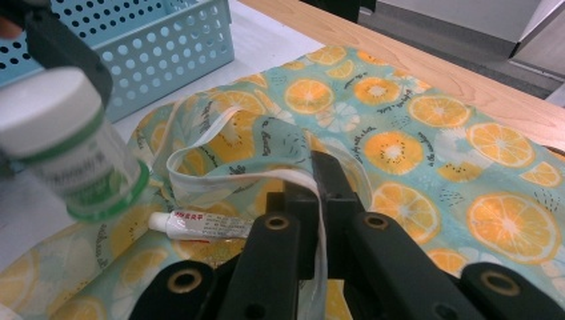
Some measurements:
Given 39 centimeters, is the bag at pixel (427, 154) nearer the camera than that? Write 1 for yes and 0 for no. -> 1
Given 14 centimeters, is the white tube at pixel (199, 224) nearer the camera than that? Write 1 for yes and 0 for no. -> 0
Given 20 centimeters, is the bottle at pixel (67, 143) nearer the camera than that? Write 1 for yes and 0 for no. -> 1
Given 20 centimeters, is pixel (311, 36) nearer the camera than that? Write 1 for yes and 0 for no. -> 0
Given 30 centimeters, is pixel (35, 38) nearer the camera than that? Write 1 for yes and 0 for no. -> 1
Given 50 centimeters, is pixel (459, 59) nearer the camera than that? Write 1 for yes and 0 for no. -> 0
